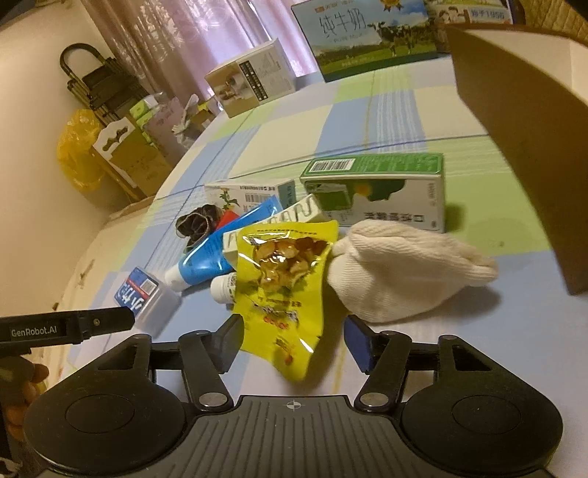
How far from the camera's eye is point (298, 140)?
1.276ft

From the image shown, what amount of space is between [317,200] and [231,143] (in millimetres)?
360

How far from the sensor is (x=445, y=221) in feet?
0.661

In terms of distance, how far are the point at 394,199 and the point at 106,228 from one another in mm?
1704

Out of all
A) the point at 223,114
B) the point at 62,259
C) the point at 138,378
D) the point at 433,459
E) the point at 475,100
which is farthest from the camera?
the point at 62,259

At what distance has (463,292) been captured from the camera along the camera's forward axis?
16.0 cm

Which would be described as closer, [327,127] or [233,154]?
[327,127]

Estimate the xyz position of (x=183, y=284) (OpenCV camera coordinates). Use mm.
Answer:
(-111, 31, 260)

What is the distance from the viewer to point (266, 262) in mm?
191

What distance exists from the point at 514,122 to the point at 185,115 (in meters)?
1.259

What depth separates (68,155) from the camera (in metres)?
1.062

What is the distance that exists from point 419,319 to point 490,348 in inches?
2.07

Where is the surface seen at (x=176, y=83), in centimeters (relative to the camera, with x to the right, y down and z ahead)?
(-78.2, -113.0, 145.0)

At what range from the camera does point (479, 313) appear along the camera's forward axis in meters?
0.146

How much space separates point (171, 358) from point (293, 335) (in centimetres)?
10.1

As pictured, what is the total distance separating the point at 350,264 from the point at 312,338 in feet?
0.165

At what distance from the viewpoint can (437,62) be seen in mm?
415

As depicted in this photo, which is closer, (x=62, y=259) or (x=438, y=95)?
(x=438, y=95)

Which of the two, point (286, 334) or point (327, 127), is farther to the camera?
point (327, 127)

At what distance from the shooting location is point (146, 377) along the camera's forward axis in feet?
0.199

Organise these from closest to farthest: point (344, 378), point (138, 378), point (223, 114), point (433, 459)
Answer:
point (433, 459) < point (138, 378) < point (344, 378) < point (223, 114)

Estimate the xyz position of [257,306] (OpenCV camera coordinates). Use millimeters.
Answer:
(-26, 38, 195)

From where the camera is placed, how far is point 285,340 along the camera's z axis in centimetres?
17.6
